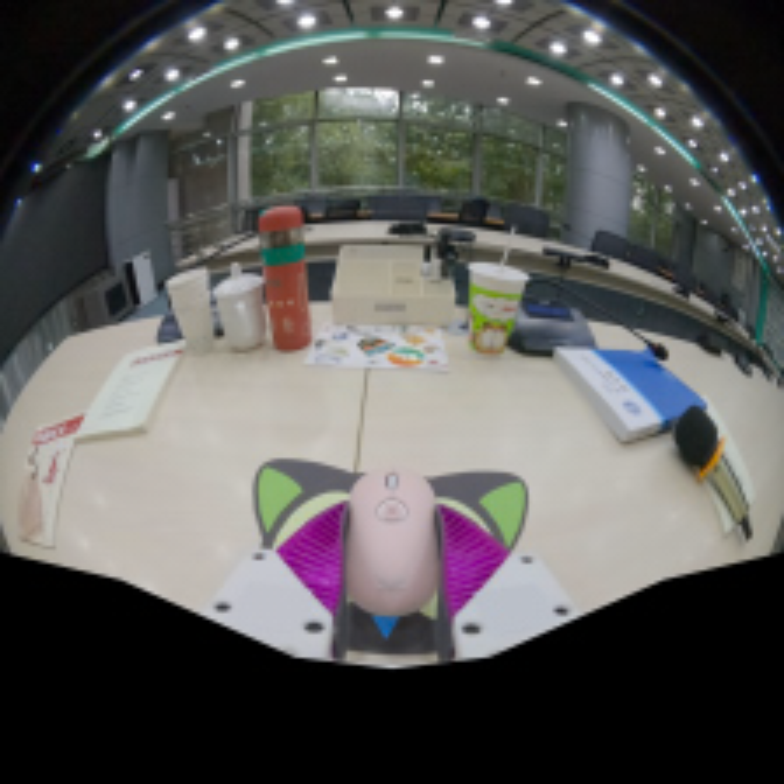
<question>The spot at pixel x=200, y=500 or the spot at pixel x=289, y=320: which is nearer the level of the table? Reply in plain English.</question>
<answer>The spot at pixel x=200, y=500 is lower.</answer>
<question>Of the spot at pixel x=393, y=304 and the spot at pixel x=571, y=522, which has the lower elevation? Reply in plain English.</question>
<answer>The spot at pixel x=571, y=522 is lower.</answer>
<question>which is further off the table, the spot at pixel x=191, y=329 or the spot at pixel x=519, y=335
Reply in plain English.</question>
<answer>The spot at pixel x=191, y=329 is higher.</answer>
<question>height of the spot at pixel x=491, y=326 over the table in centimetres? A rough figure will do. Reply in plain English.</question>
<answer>Its height is 6 cm.</answer>
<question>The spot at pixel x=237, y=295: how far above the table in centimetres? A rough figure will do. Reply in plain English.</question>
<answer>Its height is 10 cm.</answer>
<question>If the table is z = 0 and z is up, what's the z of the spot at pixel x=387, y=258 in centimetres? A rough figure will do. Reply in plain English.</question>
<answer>Its height is 10 cm.</answer>
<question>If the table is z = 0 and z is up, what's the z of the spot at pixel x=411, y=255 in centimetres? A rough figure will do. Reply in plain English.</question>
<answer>It's 11 cm up.</answer>
